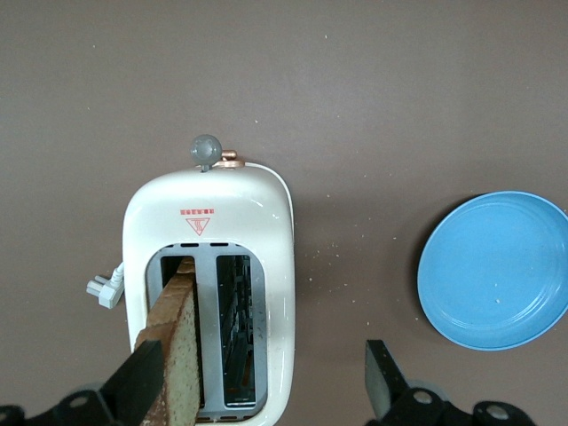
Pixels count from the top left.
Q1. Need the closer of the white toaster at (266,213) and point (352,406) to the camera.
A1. The white toaster at (266,213)

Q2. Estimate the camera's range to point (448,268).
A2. 422 millimeters

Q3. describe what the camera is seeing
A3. A white toaster with bread in one slot sits on a brown-grey surface next to a blue plate, with scattered crumbs and dark gripper fingers at the bottom edge.

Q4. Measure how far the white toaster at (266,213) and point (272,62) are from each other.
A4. 214 millimeters

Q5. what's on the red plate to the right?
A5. The plate on the right is blue, not red, and it's empty apart from a few tiny specks.

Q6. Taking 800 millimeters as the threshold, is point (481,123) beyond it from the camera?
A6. No

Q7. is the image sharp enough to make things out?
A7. Yes, it's reasonably sharp, with soft lighting and a few mild shadows.

